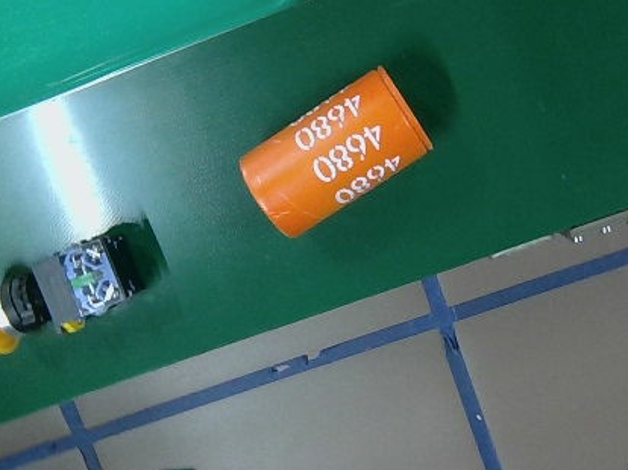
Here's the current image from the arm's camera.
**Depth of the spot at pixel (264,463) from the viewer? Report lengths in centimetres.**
approx. 45.6 centimetres

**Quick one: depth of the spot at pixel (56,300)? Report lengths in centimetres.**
approx. 36.3 centimetres

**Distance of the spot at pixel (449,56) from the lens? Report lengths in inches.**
approx. 13.3 inches

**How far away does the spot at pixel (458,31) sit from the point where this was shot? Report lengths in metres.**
approx. 0.334 metres

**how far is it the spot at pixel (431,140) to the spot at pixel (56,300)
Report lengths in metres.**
approx. 0.204 metres

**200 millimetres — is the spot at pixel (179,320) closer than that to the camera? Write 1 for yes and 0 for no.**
0

